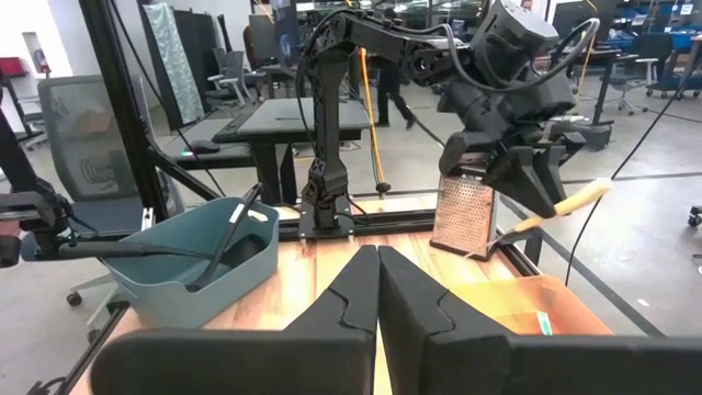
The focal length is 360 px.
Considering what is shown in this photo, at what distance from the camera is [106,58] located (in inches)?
24.67

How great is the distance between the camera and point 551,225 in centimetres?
250.8

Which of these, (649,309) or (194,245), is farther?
(649,309)

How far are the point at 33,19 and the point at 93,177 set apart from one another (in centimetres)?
453.3

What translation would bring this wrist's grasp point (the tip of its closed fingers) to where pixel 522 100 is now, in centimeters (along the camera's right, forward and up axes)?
(17.3, 26.1, 12.3)

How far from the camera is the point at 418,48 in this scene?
471 millimetres

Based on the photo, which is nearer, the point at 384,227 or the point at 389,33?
the point at 389,33

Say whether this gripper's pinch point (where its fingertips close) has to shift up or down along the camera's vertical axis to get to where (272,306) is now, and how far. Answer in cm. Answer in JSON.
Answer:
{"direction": "down", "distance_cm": 16.7}

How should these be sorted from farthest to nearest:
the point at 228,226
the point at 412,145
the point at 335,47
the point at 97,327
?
the point at 412,145 → the point at 97,327 → the point at 228,226 → the point at 335,47

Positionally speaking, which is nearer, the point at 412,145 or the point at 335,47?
the point at 335,47

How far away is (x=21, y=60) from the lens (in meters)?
4.815

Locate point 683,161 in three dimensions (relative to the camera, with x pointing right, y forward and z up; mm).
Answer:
(3298, 3449, 376)

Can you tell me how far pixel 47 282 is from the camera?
83.06 inches

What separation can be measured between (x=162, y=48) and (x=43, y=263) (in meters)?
2.376

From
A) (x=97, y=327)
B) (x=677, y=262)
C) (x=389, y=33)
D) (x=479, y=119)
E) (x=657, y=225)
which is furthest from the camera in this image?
(x=657, y=225)

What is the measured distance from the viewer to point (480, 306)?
0.565 metres

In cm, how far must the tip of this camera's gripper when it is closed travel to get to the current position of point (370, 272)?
2.6

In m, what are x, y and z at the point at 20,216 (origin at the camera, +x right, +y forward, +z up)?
(-0.633, 0.681, -0.032)

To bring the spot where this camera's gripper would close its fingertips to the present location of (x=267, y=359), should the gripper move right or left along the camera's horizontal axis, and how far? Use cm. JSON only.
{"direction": "left", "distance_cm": 1.9}

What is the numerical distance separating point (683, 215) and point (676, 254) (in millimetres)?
617

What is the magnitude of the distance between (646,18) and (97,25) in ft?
21.788

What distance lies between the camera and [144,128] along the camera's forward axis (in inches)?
27.10

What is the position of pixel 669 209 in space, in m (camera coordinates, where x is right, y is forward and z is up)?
(2.420, 2.641, -0.066)

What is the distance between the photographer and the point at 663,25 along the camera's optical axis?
4.969 metres

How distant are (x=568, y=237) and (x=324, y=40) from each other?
2379 mm

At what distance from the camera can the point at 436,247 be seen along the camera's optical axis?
768mm

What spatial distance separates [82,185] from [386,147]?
3140 mm
